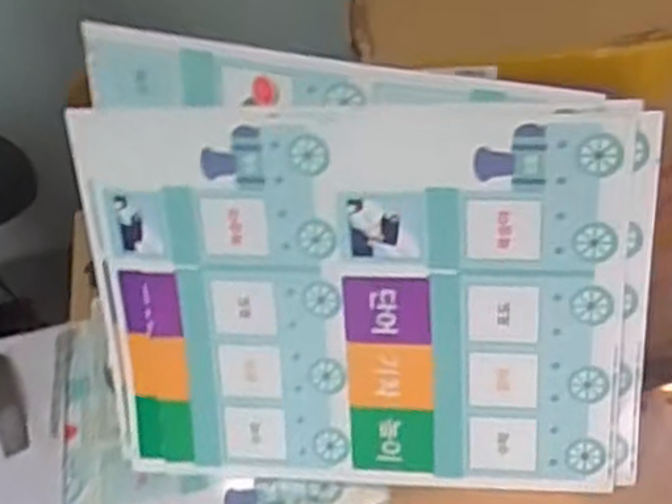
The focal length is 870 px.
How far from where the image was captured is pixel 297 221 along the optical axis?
851 mm

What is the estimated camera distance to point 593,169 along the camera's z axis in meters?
0.769

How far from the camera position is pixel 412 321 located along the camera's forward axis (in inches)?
34.19

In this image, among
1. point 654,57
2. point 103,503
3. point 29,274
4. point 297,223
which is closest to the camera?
point 654,57

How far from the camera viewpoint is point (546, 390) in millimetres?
869

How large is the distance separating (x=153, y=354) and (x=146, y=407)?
0.064 m

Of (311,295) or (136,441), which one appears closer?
(311,295)

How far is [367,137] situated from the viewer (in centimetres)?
80.0

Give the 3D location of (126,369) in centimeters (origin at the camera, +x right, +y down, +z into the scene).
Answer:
(-22.8, 12.8, 95.8)

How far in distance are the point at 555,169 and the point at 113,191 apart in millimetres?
432

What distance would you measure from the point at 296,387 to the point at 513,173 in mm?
321

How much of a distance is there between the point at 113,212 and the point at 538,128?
426mm

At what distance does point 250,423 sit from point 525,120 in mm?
428

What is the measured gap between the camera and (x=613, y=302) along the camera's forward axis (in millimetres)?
826

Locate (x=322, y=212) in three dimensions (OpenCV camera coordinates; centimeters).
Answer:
(-1.3, -3.8, 83.9)

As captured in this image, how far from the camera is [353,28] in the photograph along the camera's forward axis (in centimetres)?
74.4

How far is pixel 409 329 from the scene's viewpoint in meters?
0.871

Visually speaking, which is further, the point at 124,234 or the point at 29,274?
the point at 29,274

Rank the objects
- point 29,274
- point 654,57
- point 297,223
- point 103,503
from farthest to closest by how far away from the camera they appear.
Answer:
point 29,274
point 103,503
point 297,223
point 654,57

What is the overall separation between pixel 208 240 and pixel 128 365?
185 millimetres

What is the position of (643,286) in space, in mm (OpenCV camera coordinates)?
(289, 32, 815)

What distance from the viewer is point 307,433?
3.044 ft
